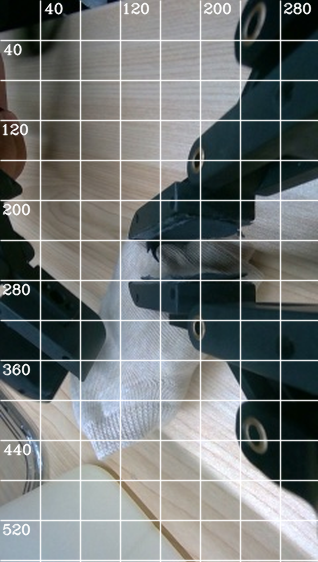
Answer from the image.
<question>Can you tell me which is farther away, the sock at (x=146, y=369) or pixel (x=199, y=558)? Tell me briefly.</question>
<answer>Pixel (x=199, y=558), I'd say.</answer>
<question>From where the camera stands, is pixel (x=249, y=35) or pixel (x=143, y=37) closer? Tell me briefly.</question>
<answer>Pixel (x=249, y=35).</answer>
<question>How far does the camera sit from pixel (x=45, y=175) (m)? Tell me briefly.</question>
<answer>0.200 meters or so.</answer>
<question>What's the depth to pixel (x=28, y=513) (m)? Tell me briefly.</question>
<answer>I'd say 0.123 meters.</answer>
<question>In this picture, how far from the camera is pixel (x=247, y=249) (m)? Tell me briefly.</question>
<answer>0.109 meters.</answer>
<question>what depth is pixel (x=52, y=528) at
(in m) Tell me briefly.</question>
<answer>Looks like 0.119 meters.</answer>
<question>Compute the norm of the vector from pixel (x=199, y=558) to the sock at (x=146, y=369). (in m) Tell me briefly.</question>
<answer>I get 0.097 meters.</answer>
